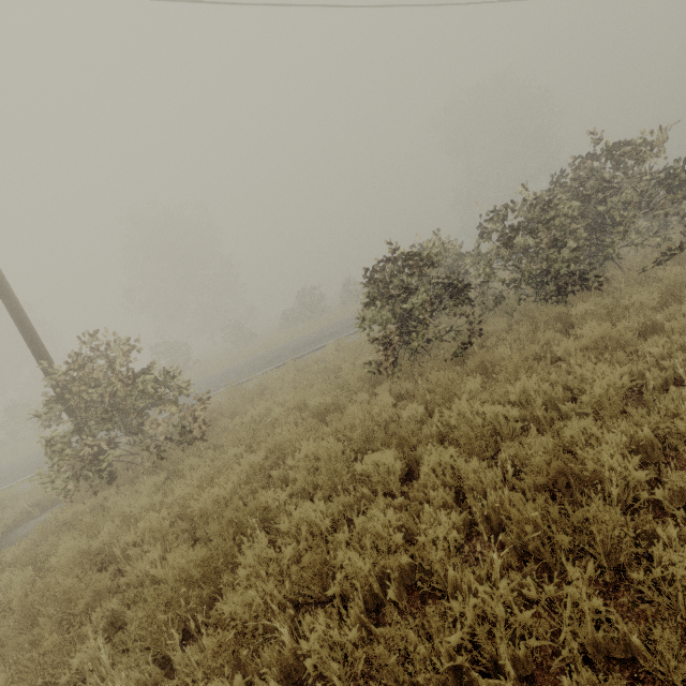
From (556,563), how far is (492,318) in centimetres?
758

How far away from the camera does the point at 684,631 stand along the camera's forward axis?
2229 millimetres

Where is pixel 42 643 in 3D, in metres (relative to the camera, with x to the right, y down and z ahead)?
(-3.27, 3.27, 3.73)

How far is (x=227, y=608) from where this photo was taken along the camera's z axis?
3.16 meters

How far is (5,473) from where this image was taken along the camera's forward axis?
1420 centimetres

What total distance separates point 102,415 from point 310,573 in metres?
6.34

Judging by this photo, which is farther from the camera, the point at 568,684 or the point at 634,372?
the point at 634,372

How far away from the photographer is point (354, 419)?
602 cm

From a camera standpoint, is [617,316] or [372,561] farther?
[617,316]

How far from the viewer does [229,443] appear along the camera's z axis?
7207 millimetres

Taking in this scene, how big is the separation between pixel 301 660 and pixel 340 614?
500 millimetres

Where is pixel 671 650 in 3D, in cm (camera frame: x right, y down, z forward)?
(198, 185, 206)

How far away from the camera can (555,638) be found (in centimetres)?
245

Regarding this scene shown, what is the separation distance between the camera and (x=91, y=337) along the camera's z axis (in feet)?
26.0

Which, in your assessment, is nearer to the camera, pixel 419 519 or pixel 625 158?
pixel 419 519

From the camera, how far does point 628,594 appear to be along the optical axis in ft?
8.33

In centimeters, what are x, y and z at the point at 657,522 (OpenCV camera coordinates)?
(272, 155, 296)

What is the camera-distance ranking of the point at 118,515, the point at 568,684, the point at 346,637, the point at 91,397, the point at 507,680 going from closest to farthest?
1. the point at 568,684
2. the point at 507,680
3. the point at 346,637
4. the point at 118,515
5. the point at 91,397

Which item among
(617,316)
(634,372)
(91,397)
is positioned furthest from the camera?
(91,397)

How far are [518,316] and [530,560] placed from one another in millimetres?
7313
